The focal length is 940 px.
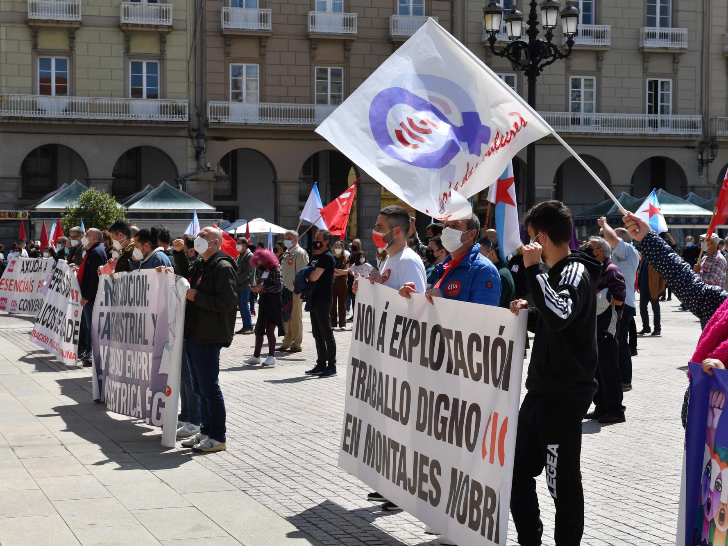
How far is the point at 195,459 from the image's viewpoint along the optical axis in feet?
24.3

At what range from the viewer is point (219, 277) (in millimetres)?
7643

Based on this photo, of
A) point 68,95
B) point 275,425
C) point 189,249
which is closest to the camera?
point 275,425

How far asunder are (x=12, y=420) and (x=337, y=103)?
30.0 m

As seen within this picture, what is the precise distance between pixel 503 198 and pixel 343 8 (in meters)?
29.6

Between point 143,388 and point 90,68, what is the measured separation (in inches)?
1157

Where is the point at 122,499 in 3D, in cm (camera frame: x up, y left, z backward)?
(-149, 159, -612)

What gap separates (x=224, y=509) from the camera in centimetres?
591

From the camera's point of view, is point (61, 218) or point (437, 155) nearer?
point (437, 155)

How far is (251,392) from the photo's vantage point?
11051 millimetres

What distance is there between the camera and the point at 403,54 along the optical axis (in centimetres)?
561

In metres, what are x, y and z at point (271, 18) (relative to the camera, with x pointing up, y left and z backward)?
(9.90, 3.62, -36.39)

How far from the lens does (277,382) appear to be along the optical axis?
39.2ft

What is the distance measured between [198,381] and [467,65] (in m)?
3.77

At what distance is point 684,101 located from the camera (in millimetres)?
40124

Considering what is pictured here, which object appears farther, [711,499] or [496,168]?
[496,168]

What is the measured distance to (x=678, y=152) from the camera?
40.1 metres

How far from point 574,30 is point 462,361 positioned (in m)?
14.3

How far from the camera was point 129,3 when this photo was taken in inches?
1385

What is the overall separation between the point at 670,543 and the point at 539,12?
35109mm

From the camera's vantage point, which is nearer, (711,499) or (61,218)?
(711,499)

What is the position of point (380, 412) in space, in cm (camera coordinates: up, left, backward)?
(-88, -10, -592)

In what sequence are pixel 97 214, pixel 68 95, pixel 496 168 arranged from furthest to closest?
pixel 68 95
pixel 97 214
pixel 496 168
